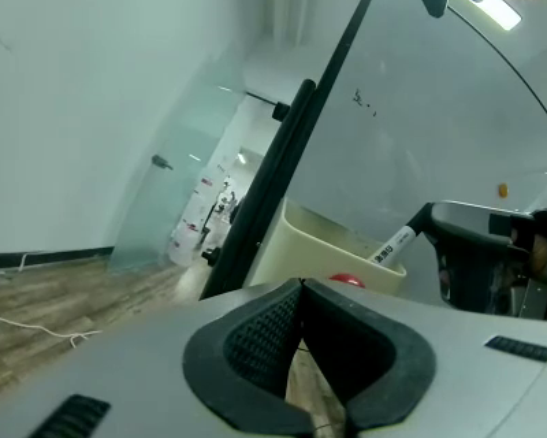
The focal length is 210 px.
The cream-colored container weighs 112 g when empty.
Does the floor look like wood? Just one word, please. Yes
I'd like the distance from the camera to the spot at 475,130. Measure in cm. 28.9 centimetres
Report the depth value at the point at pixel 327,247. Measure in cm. 14.8 centimetres
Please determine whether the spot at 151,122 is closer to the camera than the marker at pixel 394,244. no
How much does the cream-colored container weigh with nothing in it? 112 g
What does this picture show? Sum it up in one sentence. A tilted, wide-angle view from a gripper shows a marker held over a cream-colored container in front of a whiteboard, with an indoor space beyond.
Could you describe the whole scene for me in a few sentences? The camera looks out at a steep tilt over a pale gray surface with a dark, angular gripper part in the foreground. On the right, a black gripping part is next to a white-and-black marker at a cream container, with a large whiteboard behind. On the left are a white wall, a frosted glass door and a wood-look floor with a white cable on it.
